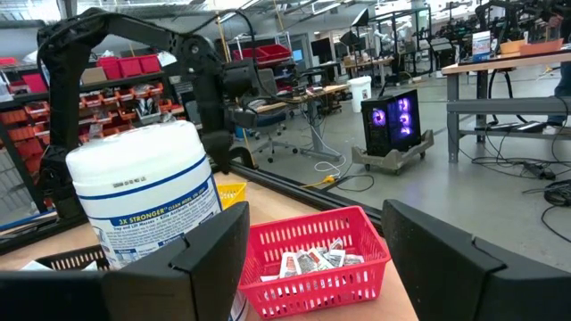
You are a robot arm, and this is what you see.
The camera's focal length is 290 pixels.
Is the yellow tray located at (x=230, y=191) to the gripper's left or to its right?
Answer:
left
TCP to the red tray located at (x=292, y=295), side/vertical/depth components?
Answer:
left 4 mm; down 169 mm; forward 125 mm
I need the offset from my fingertips to the white packet located at (x=290, y=262) along my own left/right, up/down and forward/back axes.
Answer:
left 5 mm; down 172 mm; forward 178 mm
How far is the yellow tray located at (x=230, y=191) in front of your fingers, counting only the gripper's forward direction?
Answer:
385 mm
